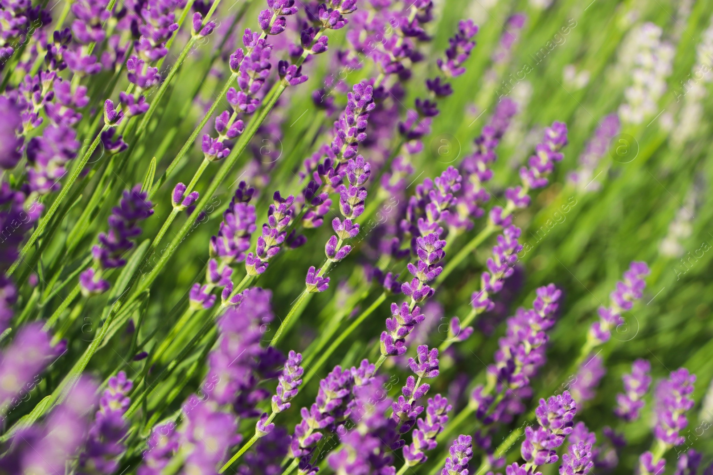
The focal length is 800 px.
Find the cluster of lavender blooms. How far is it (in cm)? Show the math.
Pixel: (515, 365)
Edges: (477, 445), (553, 284)
Apparent span = sqrt((553 - 477)**2 + (445 - 284)**2) = 178 px
Physical span ~ 7.3 cm
Depth = focal length * physical span / apparent span = 800 * 7.3 / 178 = 32.8 cm
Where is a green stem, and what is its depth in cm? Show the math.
Pixel: (57, 201)
Edges: (9, 274), (107, 126)
Apparent span = sqrt((107 - 9)**2 + (274 - 126)**2) = 178 px
Physical span ~ 5.7 cm
Depth = focal length * physical span / apparent span = 800 * 5.7 / 178 = 25.6 cm
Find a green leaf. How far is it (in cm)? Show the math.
Pixel: (129, 270)
Edges: (110, 301), (148, 239)
Apparent span = sqrt((148 - 110)**2 + (301 - 239)**2) = 73 px
Physical span ~ 2.6 cm
Depth = focal length * physical span / apparent span = 800 * 2.6 / 73 = 28.5 cm
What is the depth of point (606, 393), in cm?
48.5
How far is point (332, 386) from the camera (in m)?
0.260
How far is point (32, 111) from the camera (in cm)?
28.1
